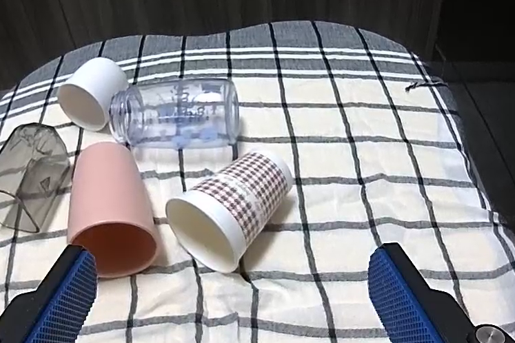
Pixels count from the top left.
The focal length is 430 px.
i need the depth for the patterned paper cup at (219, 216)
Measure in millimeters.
299 mm
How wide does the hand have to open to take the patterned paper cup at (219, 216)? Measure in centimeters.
6.0 cm
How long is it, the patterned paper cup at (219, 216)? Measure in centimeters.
10.4 cm
